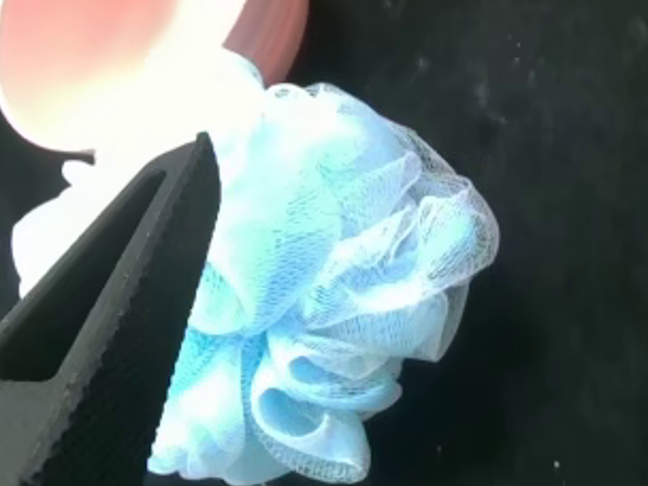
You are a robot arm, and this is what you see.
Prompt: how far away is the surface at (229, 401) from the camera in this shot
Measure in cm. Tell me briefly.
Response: From the viewpoint of this photo, the surface at (229, 401) is 20.3 cm away.

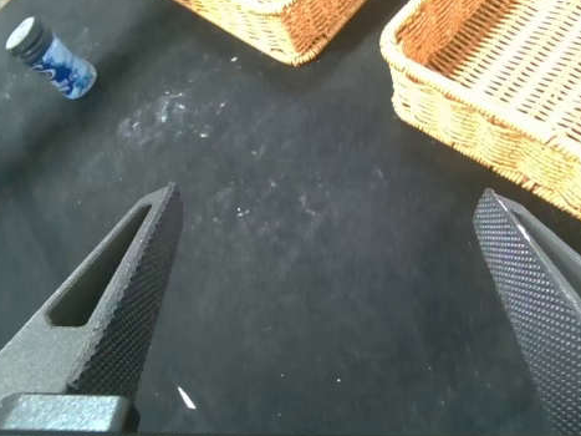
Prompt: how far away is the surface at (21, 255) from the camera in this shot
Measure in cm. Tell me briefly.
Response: From the viewpoint of this photo, the surface at (21, 255) is 42.0 cm away.

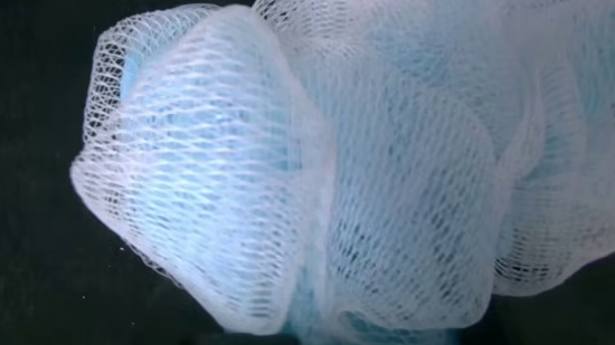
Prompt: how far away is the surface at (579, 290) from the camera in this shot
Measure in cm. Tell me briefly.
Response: From the viewpoint of this photo, the surface at (579, 290) is 16.4 cm away.

